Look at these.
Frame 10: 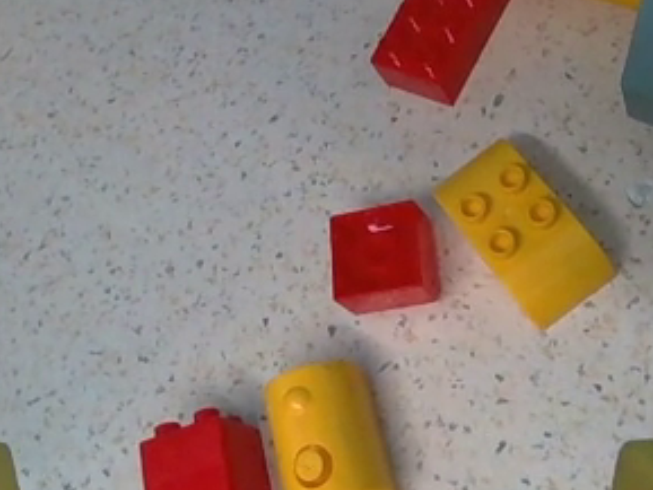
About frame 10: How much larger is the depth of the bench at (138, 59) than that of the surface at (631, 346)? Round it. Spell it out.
Thirteen centimetres
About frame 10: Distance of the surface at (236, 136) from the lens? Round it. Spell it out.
Thirty-eight centimetres
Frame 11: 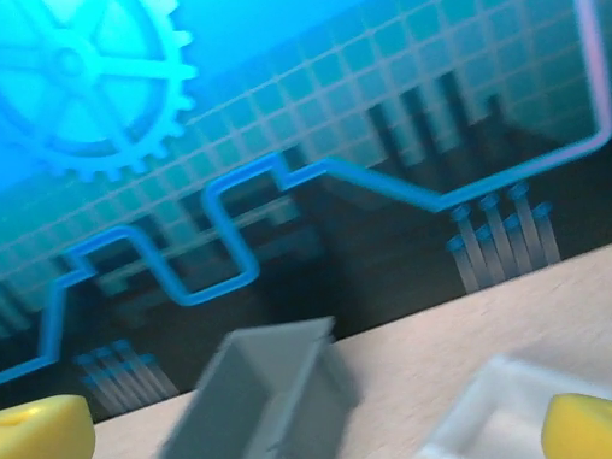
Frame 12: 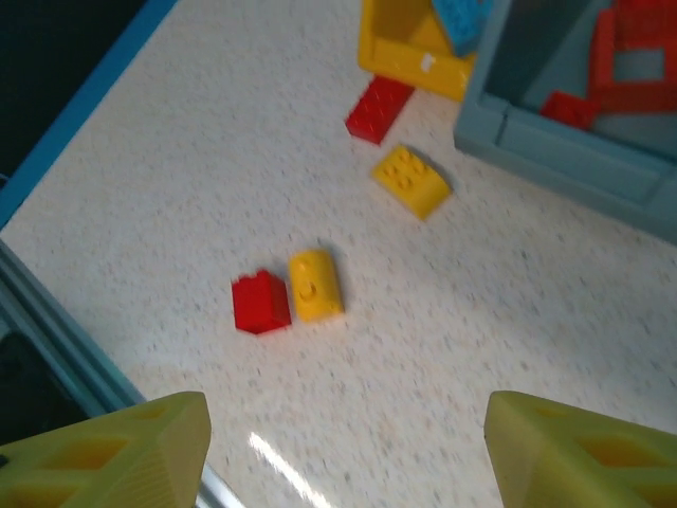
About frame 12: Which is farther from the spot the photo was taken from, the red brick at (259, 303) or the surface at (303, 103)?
The surface at (303, 103)
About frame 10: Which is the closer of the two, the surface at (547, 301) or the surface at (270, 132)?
The surface at (547, 301)
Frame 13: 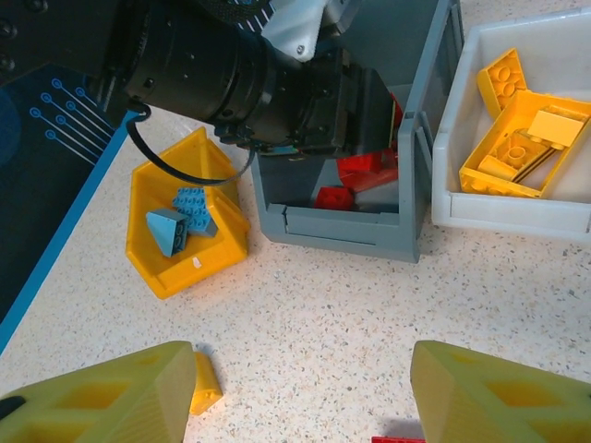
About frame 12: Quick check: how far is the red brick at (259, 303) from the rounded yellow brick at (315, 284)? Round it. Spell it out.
Four centimetres
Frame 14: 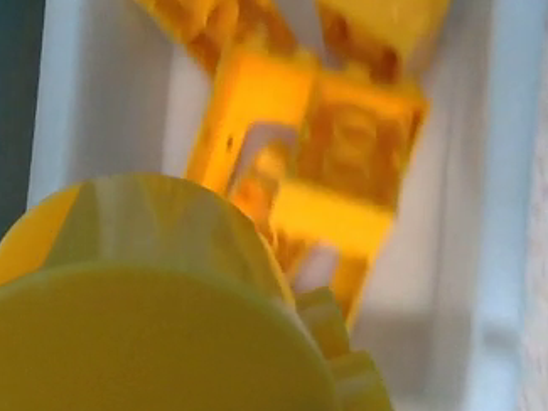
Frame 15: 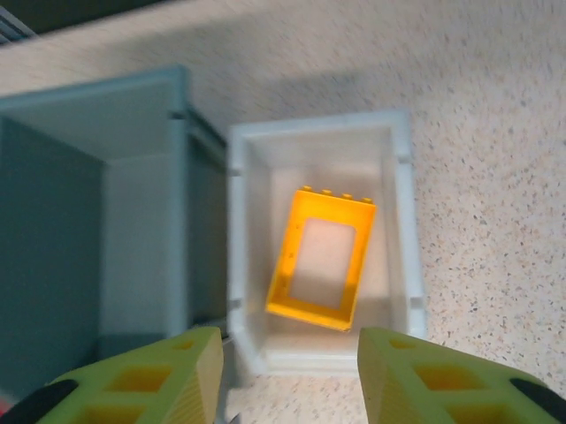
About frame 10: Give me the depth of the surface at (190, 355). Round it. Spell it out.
Thirty-five centimetres
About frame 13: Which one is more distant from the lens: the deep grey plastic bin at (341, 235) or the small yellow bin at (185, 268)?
The small yellow bin
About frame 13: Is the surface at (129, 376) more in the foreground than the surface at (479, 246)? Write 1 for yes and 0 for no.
1
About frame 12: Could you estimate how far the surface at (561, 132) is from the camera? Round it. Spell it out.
Twenty-four centimetres
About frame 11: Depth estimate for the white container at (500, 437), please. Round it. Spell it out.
Forty-five centimetres
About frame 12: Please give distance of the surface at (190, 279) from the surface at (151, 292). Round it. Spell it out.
Four centimetres
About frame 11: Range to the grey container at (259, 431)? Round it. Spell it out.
Sixty centimetres
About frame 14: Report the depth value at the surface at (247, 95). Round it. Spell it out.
Twenty-two centimetres
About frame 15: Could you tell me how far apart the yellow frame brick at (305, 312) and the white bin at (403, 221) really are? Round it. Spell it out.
Ten centimetres
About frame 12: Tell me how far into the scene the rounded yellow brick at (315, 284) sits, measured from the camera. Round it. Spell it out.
Thirty centimetres
